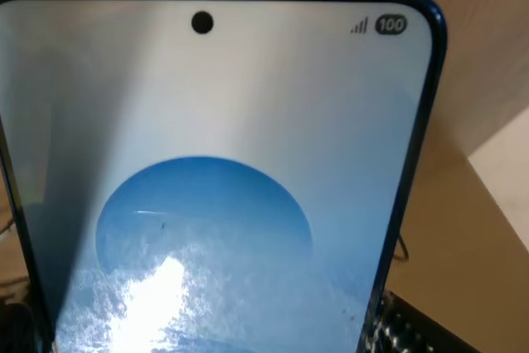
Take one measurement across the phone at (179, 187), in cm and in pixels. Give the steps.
Real size ≈ 8.2 cm
Opposite edges: (7, 187), (409, 187)
Size in the image = 409 - 7 = 402 px
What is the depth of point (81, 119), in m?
0.07
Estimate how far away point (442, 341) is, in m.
0.07
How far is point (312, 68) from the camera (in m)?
0.07
